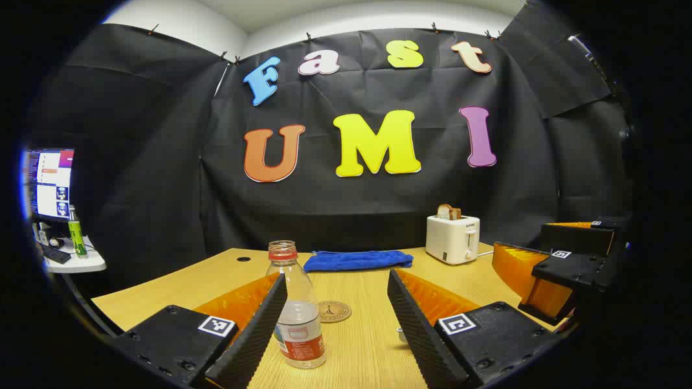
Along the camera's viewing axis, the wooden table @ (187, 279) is 16 inches out.
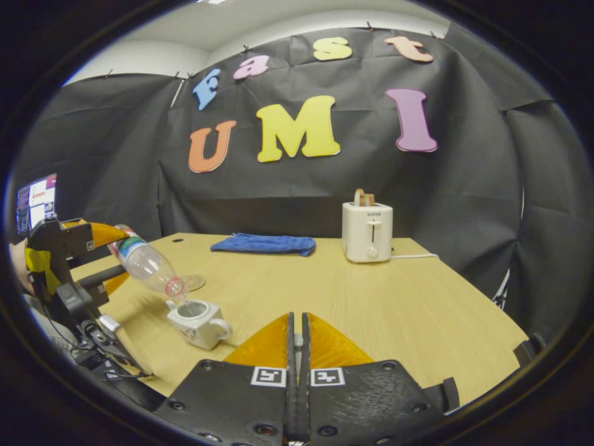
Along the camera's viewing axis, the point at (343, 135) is 26 inches out.
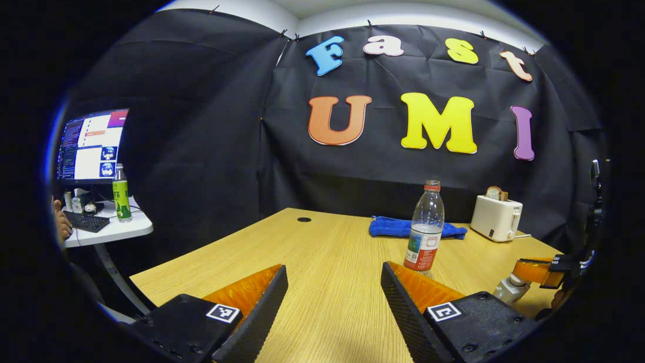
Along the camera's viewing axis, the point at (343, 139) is 31 inches out.
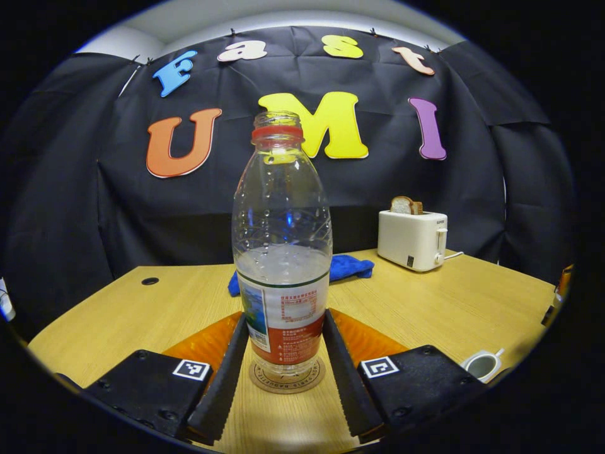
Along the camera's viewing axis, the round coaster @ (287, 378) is 5 inches out.
